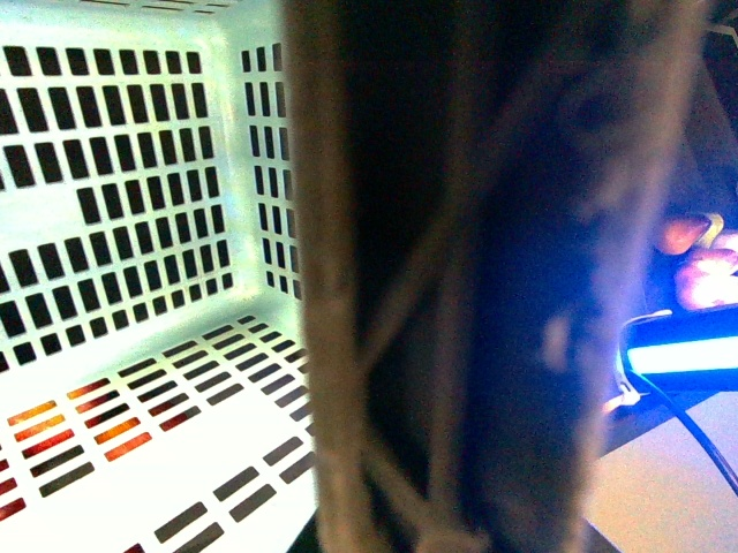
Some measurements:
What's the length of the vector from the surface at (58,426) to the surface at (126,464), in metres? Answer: 0.052 metres
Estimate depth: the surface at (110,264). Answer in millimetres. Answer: 279 millimetres
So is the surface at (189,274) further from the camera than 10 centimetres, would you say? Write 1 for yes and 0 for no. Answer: 1
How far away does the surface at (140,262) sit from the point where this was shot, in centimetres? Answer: 28.9 centimetres
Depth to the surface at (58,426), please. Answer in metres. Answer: 0.244 metres
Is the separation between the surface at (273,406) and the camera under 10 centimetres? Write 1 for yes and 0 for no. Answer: 0
